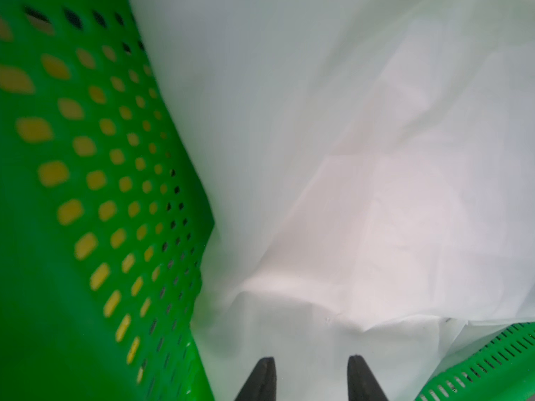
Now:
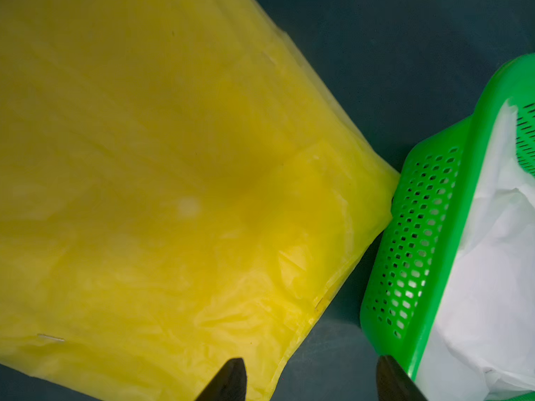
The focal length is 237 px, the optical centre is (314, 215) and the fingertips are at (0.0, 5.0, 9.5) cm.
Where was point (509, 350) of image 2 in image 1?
[480, 299]
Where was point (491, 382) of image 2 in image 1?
[449, 339]
